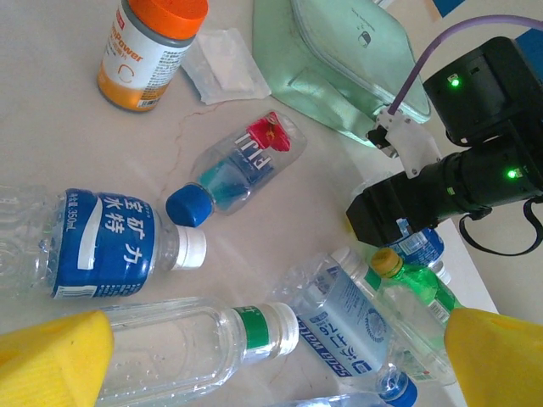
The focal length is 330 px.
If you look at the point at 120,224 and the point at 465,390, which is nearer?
the point at 465,390

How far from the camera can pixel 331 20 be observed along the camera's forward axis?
0.401m

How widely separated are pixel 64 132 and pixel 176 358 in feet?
0.607

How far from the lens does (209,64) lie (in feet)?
1.200

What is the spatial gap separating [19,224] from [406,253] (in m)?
0.371

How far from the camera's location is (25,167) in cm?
22.4

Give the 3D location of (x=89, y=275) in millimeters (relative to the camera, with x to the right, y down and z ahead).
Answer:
(-96, 38, 175)

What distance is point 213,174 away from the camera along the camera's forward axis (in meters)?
0.268

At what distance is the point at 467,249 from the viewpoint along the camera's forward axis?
0.644 m

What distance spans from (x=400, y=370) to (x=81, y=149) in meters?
0.332

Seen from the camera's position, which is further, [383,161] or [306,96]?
[383,161]

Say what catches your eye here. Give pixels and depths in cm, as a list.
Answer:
- pale-labelled bottle [348, 326]: 26.9 cm
- blue-capped bottle [246, 165]: 27.3 cm
- orange-capped jar [151, 52]: 23.2 cm
- white-capped bottle [102, 242]: 17.6 cm

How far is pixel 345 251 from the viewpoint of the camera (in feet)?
1.121

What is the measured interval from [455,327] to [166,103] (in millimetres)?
301

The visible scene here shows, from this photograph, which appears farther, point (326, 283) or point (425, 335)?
point (425, 335)

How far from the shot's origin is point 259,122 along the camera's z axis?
0.307 m

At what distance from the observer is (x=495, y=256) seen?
2.029 ft

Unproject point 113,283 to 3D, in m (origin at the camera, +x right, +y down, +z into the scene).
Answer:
(-0.089, 0.045, 0.186)
